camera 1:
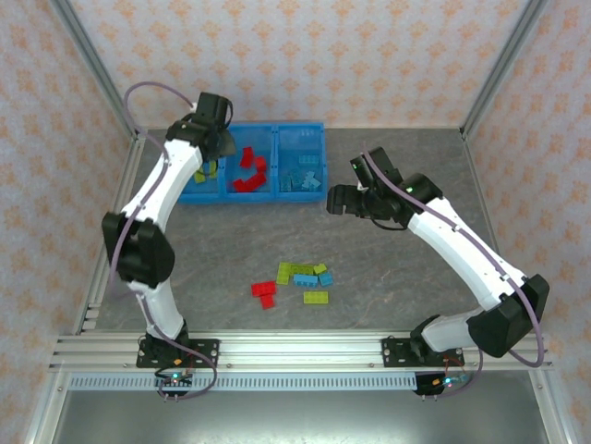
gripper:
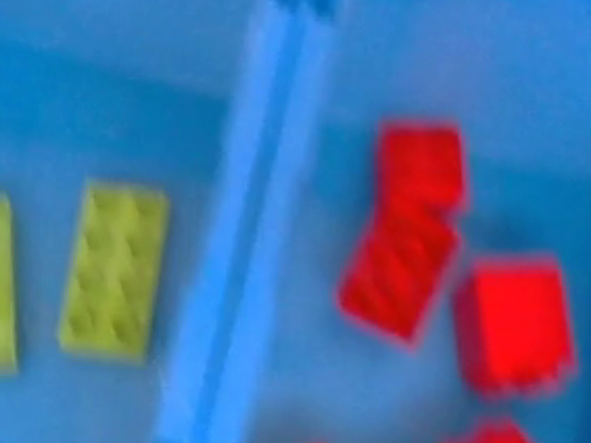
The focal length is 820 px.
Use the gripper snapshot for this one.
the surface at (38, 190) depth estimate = 32.1 cm
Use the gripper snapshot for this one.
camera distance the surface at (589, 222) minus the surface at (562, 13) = 8.3 cm
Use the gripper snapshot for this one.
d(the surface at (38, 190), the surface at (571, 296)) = 21.5 cm
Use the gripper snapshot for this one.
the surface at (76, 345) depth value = 29.0 cm
